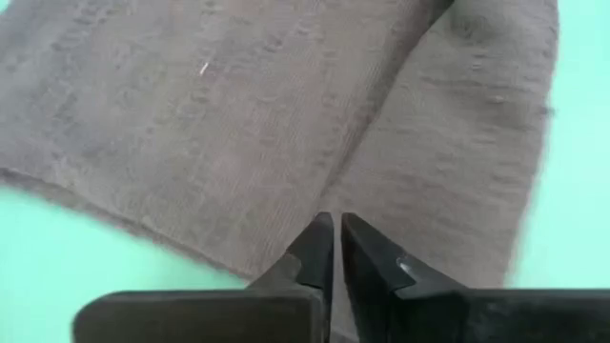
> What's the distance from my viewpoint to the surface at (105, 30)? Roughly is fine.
roughly 0.16 m
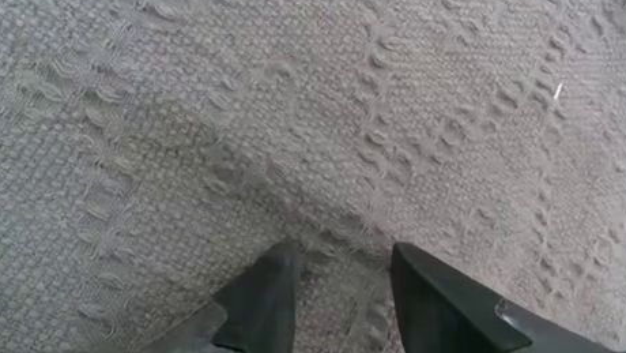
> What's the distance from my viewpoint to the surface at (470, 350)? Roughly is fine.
roughly 0.07 m
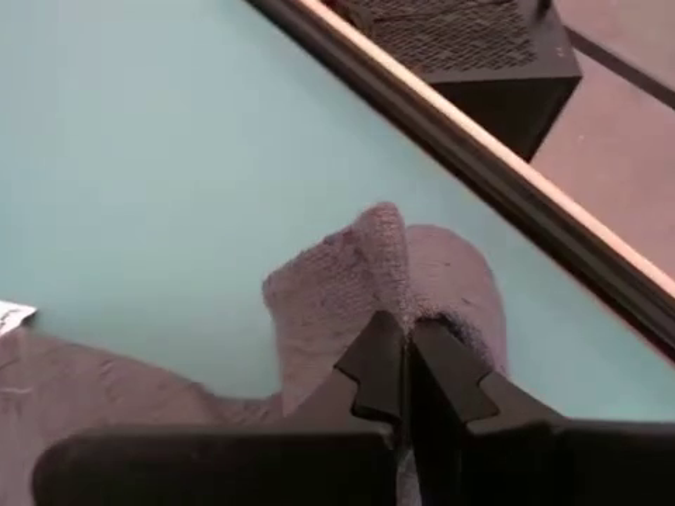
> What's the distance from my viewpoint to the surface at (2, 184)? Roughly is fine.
roughly 0.33 m
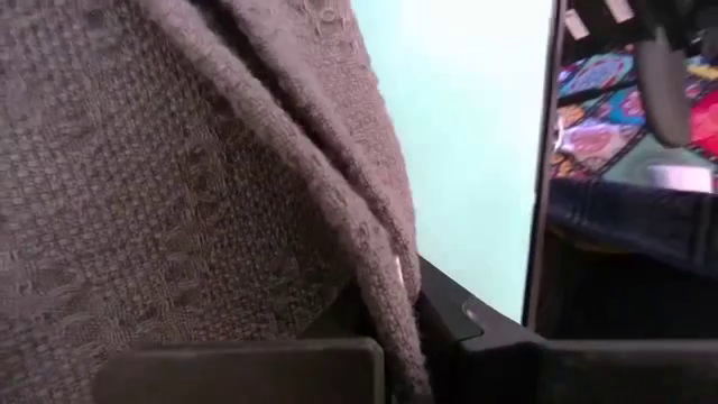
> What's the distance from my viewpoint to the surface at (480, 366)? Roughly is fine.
roughly 0.05 m
